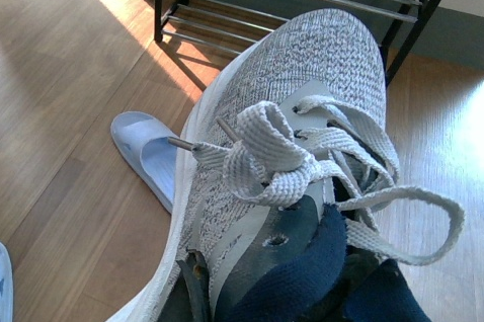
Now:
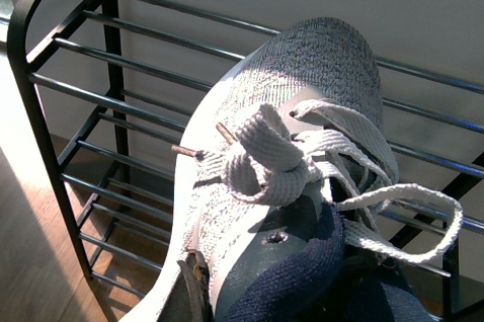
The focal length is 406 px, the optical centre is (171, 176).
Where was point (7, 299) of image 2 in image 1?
hidden
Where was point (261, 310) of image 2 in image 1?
on the gripper
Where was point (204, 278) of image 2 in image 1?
on the gripper
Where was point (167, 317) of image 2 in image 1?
on the gripper
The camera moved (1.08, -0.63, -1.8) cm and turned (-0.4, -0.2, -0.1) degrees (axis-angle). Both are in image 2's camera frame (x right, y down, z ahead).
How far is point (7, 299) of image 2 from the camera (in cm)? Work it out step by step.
Match in image 1: hidden, so can't triangulate
Estimated depth: about 76.5 cm
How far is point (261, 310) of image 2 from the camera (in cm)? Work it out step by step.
Match in image 1: it moves with the camera, so can't triangulate
Estimated depth: about 7.1 cm
